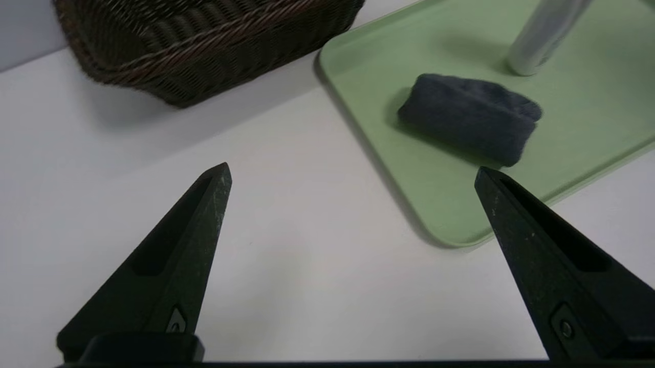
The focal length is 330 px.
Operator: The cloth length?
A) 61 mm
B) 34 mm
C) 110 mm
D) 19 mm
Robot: C)
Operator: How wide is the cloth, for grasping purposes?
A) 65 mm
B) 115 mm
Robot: A)
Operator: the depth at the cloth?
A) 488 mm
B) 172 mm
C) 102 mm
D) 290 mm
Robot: D)
